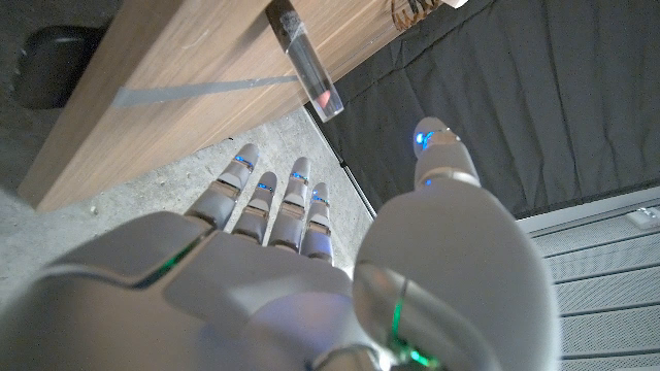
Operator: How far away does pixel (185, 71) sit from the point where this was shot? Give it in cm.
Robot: 15.9
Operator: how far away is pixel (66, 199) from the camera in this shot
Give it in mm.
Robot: 242
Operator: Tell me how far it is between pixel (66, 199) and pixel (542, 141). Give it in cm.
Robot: 121.4
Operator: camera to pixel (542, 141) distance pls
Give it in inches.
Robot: 32.3
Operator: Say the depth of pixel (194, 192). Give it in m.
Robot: 0.407
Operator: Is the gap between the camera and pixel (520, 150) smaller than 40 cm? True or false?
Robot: false
